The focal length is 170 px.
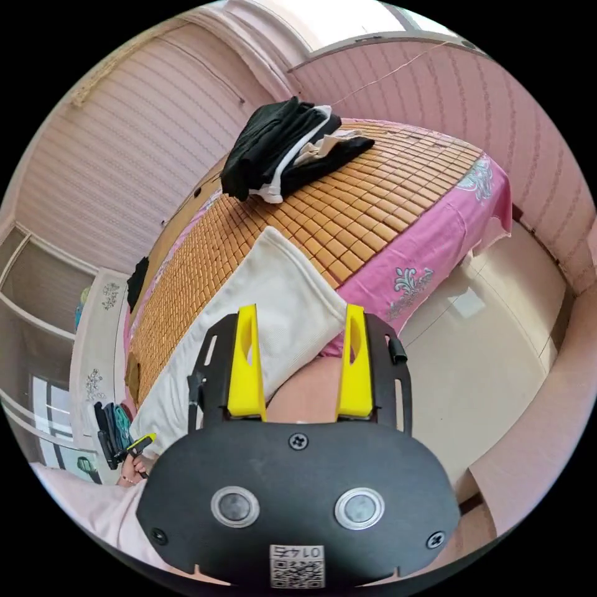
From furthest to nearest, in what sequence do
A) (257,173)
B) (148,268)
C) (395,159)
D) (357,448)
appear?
(148,268)
(257,173)
(395,159)
(357,448)

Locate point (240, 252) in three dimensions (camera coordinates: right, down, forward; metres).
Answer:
(-0.138, -0.119, 0.383)

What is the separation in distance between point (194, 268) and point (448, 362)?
0.917 m

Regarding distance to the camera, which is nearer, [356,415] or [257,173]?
[356,415]

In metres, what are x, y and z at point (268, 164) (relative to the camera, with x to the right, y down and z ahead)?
(-0.070, -0.313, 0.315)

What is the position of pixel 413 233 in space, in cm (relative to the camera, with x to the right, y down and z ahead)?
(15.9, -9.8, 20.1)

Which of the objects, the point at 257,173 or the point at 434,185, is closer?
the point at 434,185

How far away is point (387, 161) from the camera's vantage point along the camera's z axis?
256mm

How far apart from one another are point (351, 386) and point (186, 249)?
815mm

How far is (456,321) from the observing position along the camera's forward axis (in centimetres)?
46.9

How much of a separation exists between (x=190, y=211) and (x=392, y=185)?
3.747 ft

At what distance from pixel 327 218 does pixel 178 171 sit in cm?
170.8

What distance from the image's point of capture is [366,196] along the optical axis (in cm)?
25.6

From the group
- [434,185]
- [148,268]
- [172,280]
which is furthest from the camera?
[148,268]

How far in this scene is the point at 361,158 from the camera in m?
0.296

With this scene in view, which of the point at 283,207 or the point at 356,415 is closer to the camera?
the point at 356,415

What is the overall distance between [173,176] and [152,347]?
1.490 metres

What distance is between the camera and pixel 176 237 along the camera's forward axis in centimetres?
85.1

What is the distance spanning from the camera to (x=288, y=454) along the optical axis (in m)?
0.040

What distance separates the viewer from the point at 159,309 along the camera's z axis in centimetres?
63.6

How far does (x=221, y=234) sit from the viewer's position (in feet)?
1.590

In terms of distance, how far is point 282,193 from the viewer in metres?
0.349

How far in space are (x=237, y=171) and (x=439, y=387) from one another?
848 millimetres
